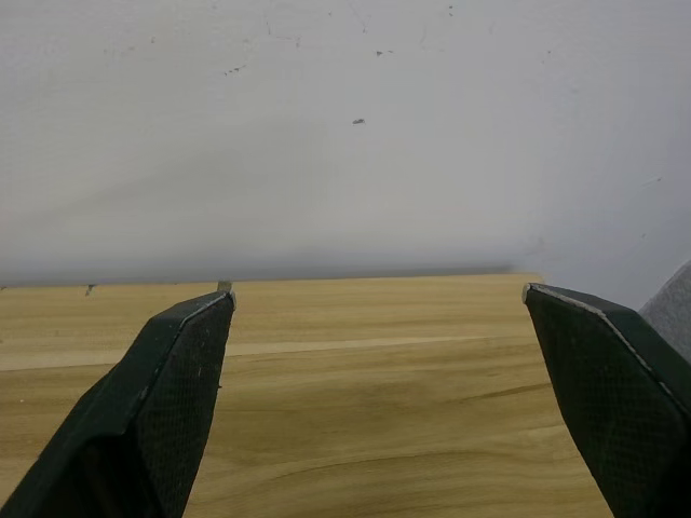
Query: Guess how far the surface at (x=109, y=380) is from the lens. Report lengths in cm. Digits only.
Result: 6.3
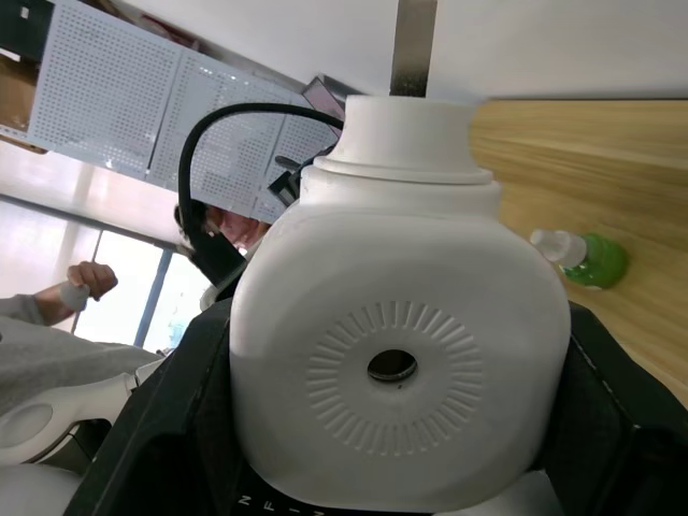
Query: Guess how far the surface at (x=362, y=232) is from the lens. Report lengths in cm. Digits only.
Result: 6.4
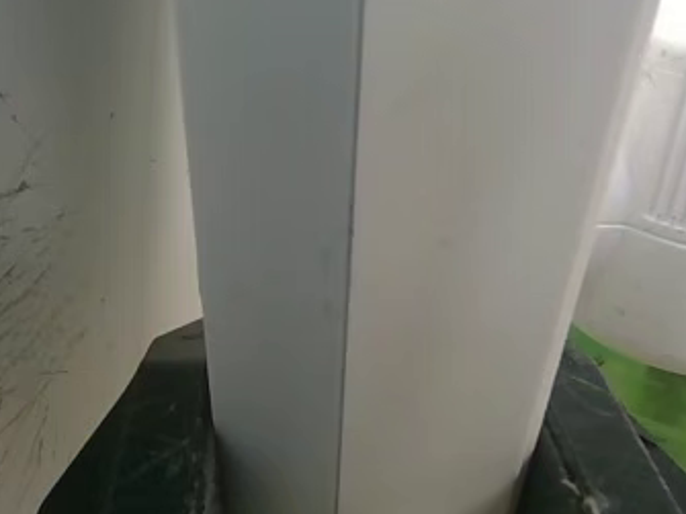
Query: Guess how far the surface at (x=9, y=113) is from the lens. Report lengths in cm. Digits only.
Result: 8.5
